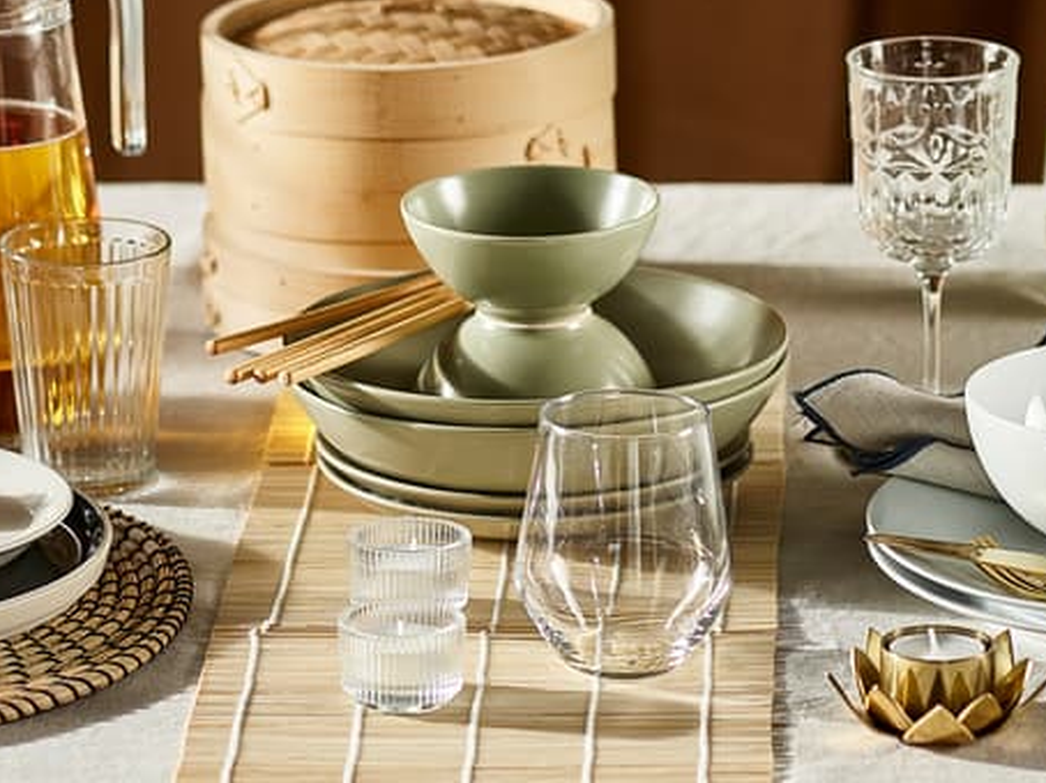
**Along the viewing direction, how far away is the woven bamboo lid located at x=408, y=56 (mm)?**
2227 mm

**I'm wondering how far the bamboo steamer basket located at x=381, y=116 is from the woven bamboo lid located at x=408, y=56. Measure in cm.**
4.7 cm

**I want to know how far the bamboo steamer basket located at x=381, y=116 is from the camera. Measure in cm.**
219.9 cm

